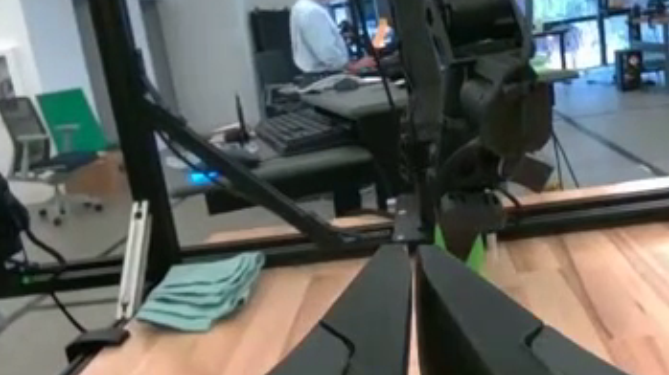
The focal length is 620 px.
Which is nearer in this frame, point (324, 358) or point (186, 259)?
point (324, 358)

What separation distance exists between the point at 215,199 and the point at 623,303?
27.97 inches

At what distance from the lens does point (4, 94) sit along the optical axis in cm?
493.8

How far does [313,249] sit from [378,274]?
27.37 inches

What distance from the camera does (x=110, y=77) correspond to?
73.6cm

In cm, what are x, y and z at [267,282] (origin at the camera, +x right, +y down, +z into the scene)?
(-7.8, 11.1, 74.5)

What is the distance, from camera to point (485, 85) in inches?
20.01

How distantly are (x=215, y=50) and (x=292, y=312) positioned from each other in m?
4.951

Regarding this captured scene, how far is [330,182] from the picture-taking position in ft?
3.654

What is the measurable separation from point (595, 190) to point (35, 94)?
16.340 ft

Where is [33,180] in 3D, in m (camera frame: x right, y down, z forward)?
(-2.379, -0.057, 5.033)

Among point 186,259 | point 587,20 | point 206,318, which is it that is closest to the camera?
point 206,318

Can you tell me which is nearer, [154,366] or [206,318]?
[154,366]

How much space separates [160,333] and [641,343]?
0.452m

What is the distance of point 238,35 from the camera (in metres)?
5.296

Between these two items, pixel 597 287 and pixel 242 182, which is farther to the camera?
pixel 242 182

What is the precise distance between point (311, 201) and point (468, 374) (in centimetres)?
105.4

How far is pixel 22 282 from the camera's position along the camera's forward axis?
0.841 meters

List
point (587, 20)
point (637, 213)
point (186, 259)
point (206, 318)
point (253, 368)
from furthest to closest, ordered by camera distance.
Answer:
point (587, 20) → point (186, 259) → point (637, 213) → point (206, 318) → point (253, 368)

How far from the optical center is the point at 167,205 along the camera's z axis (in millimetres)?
796

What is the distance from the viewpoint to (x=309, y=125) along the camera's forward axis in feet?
4.149

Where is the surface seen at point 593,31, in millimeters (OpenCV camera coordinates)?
(2234, -1346, 5235)

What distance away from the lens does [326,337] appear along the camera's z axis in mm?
72
